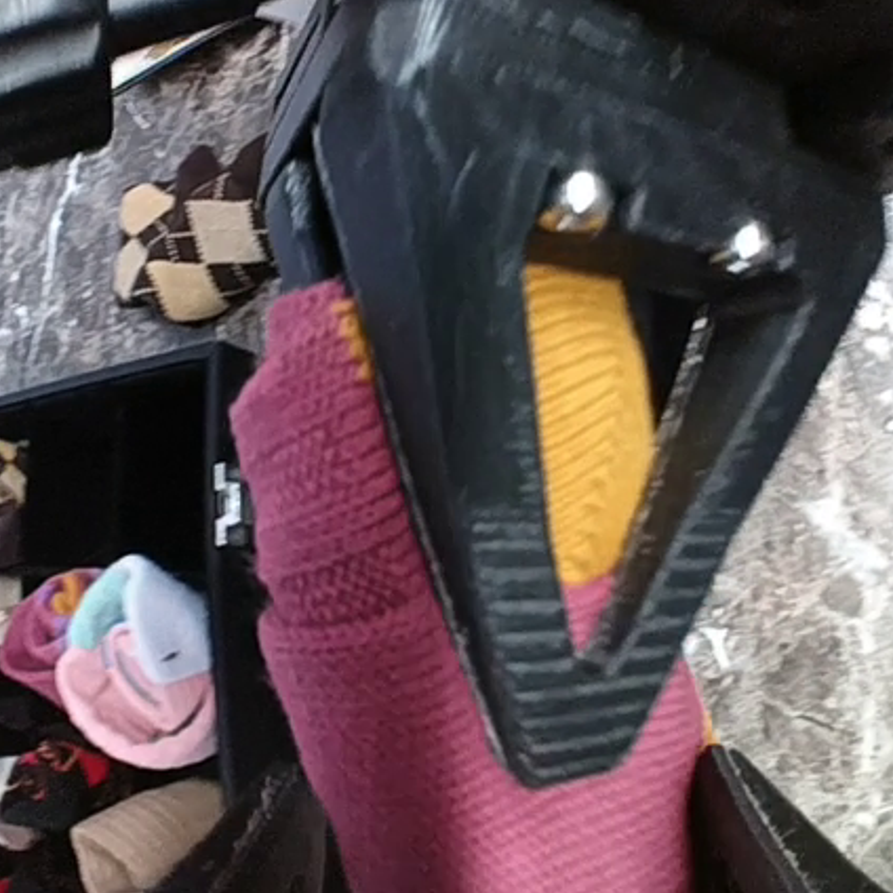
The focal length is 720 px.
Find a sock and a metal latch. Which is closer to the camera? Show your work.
Sock: at (441, 830), depth ≈ 6.6 cm
Metal latch: at (230, 504), depth ≈ 25.4 cm
Depths: 6.6 < 25.4
Closer to the camera: sock
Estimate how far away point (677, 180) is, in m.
0.064
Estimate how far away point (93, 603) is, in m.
0.238
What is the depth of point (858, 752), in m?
0.228
